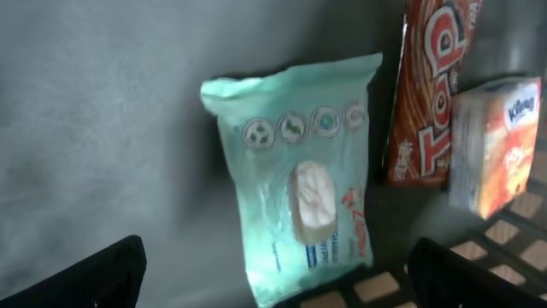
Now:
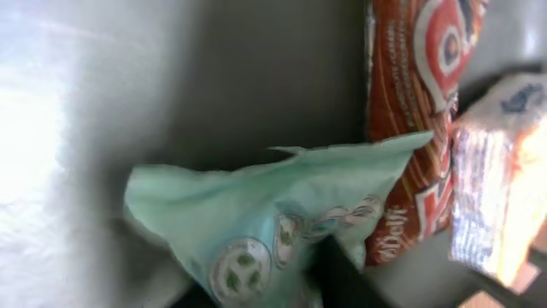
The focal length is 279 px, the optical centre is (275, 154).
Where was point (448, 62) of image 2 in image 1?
[442, 49]
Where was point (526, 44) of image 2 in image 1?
[513, 58]
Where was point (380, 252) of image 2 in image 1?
[394, 174]
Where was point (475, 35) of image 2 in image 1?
[465, 40]
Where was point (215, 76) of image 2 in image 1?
[312, 40]
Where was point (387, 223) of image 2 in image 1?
[399, 152]
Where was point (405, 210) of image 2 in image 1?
[411, 143]
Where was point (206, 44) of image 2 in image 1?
[311, 23]
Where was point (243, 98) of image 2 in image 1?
[323, 56]
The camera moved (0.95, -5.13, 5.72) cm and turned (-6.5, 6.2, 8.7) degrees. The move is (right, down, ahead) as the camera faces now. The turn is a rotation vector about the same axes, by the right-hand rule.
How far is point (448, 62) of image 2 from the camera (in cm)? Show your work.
In image 1: (442, 49)
Lens distortion: small
Corrected for the turn = (442, 49) rotated by (6.5, -6.2, -8.7) degrees = (391, -4)
Parallax in y = -4 − 62 = -66 px
Pixels from centre = -4 − 154 = -158 px
Depth = (focal length × move down − pixels from centre × move ahead) ÷ parallax = (279 × (-5.13) − (-158) × 5.72) ÷ (-66) = (-1431.27 − (-903.76)) ÷ (-66) = -527.51 ÷ (-66) = 8.0 cm
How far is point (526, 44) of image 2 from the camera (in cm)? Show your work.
In image 1: (513, 58)
Lens distortion: small
Corrected for the turn = (513, 58) rotated by (6.5, -6.2, -8.7) degrees = (457, -2)
Parallax in x = 457 − 526 = -69 px
Pixels from centre = 457 − 275 = 182 px
Depth = (focal length × move right − pixels from centre × move ahead) ÷ parallax = (279 × 0.95 − 182 × 5.72) ÷ (-69) = (265.05 − 1041.04) ÷ (-69) = -775.99 ÷ (-69) = 11.2 cm
